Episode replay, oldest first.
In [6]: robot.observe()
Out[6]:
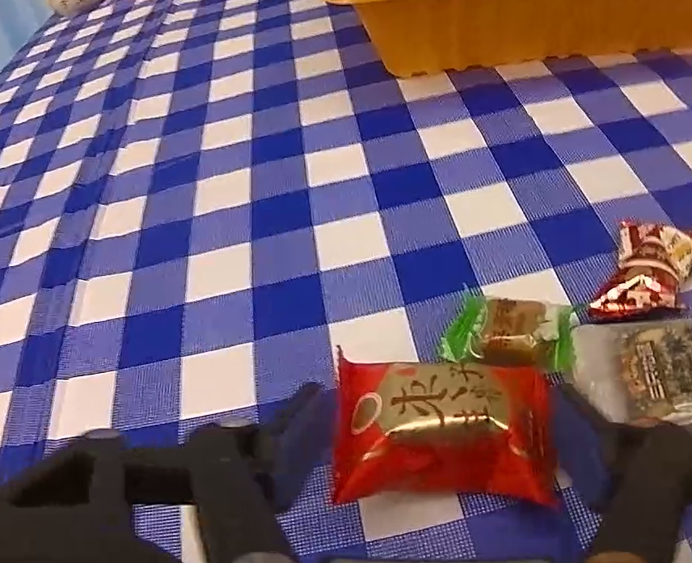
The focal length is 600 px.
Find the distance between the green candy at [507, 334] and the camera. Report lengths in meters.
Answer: 0.179
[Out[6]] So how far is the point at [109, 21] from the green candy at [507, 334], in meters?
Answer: 0.527
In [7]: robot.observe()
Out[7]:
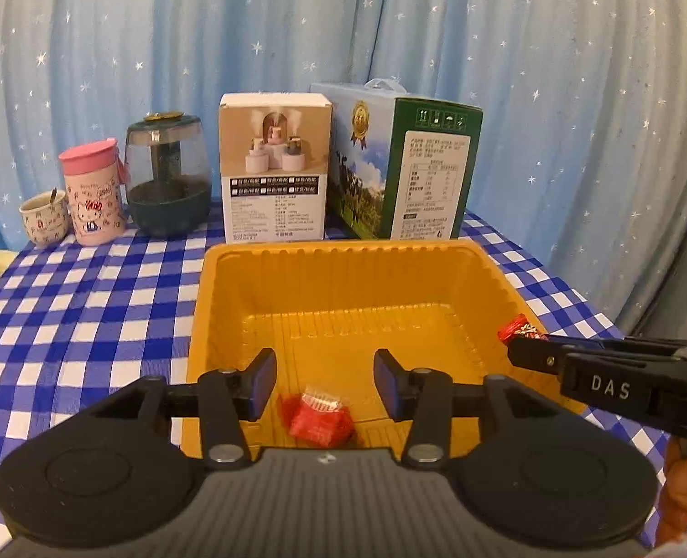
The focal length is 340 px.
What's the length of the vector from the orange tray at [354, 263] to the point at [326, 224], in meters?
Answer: 0.193
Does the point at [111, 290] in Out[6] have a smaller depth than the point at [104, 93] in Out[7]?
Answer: yes
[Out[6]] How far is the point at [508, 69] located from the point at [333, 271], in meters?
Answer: 0.166
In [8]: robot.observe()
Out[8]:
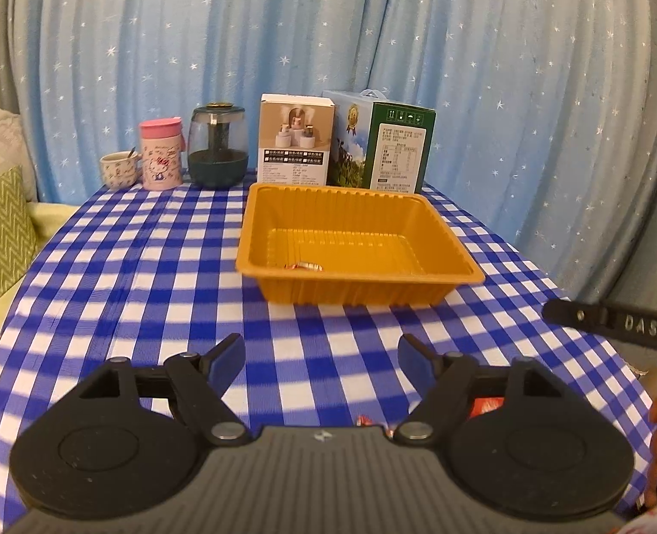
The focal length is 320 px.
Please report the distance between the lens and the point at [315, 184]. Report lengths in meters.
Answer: 0.601
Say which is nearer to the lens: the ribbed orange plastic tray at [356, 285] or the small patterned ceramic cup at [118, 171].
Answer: ribbed orange plastic tray
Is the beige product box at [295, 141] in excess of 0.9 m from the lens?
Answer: no
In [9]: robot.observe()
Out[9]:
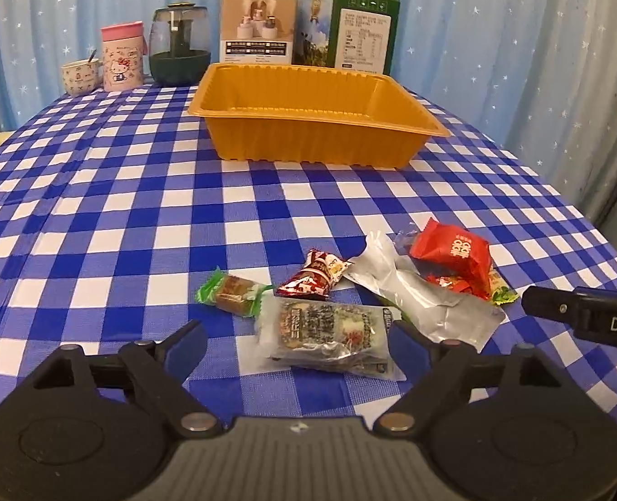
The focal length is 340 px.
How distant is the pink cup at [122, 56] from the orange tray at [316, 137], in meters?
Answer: 0.479
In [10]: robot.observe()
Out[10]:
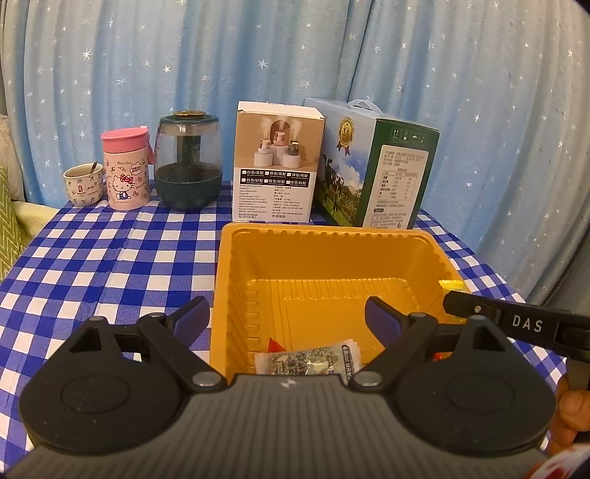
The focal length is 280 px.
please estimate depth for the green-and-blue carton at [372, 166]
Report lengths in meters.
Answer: 0.358
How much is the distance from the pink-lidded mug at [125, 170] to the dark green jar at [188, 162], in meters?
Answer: 0.116
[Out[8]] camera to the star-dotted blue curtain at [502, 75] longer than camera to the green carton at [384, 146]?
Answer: yes
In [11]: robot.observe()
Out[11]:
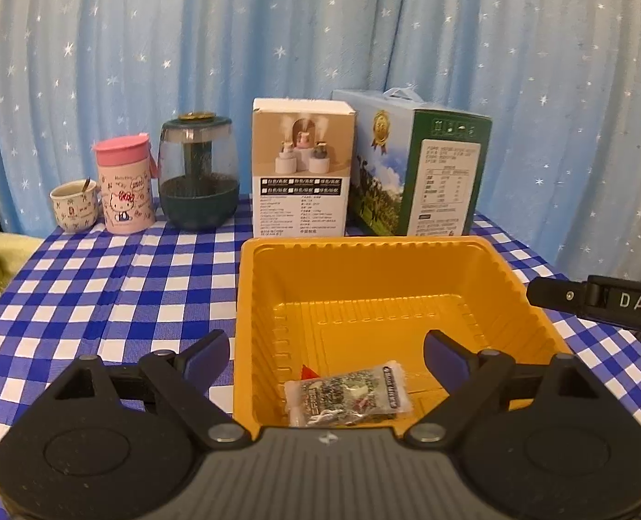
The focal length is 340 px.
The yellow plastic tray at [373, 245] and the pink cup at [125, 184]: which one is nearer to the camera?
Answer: yellow plastic tray
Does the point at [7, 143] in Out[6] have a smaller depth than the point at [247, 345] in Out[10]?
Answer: no
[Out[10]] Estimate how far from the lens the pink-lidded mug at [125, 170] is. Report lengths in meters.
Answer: 0.409
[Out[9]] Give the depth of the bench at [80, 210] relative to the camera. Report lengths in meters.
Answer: 0.257
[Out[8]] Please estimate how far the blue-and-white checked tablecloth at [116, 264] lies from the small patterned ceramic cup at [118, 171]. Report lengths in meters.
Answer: 0.294
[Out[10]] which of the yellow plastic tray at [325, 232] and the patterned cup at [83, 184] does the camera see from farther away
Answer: patterned cup
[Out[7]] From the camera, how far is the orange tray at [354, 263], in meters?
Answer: 0.314
